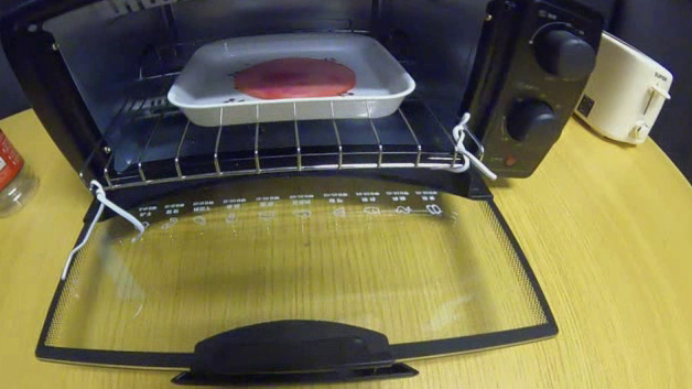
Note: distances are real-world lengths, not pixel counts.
* **spatial distance the point at 205,285 to the point at 566,190:** 31.9 centimetres
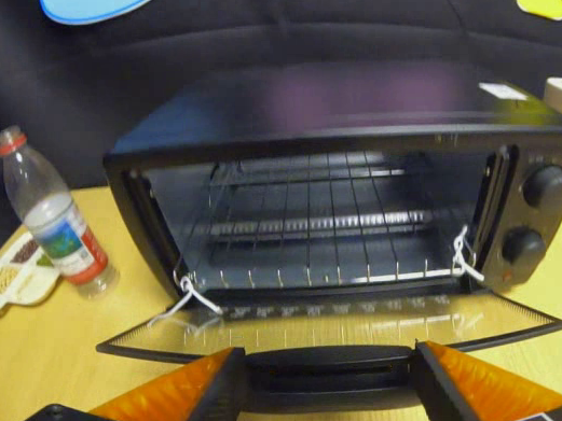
* **spatial distance the point at 367,11 to the toaster oven door @ 332,325:** 56.1 centimetres
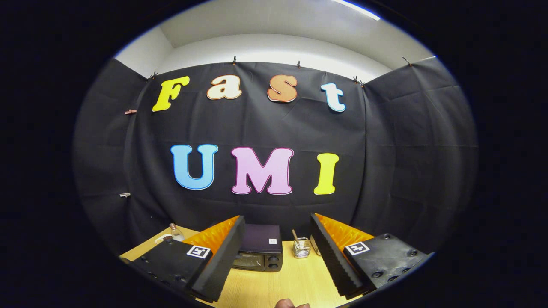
* **spatial distance the point at 207,75 to the point at 291,134:** 85.0 centimetres
